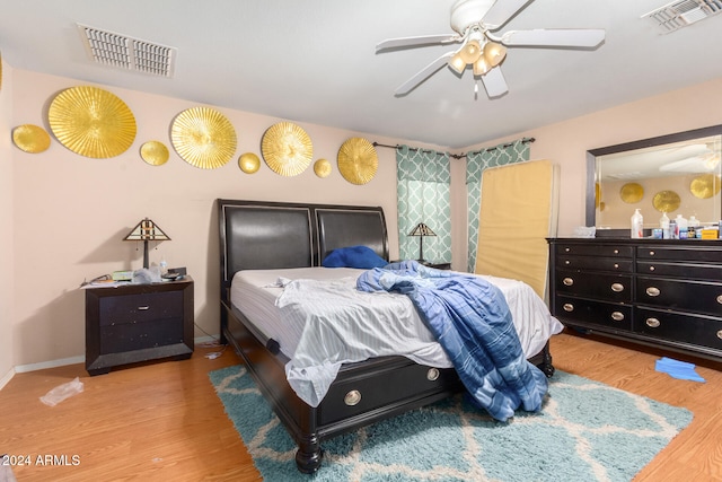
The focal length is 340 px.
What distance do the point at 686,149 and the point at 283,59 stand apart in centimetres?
372

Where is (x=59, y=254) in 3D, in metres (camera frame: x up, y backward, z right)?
(-0.12, -2.89, -2.59)

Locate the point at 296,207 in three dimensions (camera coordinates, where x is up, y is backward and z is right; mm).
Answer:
(391, -3885, -749)

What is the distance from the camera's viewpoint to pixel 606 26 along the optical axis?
2.20 metres

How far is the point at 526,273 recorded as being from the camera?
4281 millimetres

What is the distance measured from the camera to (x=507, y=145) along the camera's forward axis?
181 inches

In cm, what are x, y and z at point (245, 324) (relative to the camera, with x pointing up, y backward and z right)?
(-62, -251, -86)

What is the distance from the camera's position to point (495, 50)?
1896 mm

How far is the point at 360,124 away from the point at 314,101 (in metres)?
0.90

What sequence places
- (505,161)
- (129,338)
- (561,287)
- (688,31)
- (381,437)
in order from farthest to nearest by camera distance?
(505,161) > (561,287) > (129,338) > (688,31) > (381,437)

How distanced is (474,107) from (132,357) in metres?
3.99

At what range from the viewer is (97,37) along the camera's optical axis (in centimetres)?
229

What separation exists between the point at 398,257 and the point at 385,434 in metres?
3.02

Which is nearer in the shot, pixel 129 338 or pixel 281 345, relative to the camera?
pixel 281 345

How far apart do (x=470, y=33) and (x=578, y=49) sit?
23.9 inches

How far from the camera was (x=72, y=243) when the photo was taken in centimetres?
294

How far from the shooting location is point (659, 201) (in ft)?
10.8

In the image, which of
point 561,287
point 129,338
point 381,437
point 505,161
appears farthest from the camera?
point 505,161

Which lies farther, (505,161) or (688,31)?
(505,161)

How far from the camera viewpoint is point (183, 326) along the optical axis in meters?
2.97

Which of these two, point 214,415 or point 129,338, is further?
point 129,338

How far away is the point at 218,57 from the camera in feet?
8.39

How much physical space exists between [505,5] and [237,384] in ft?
10.0
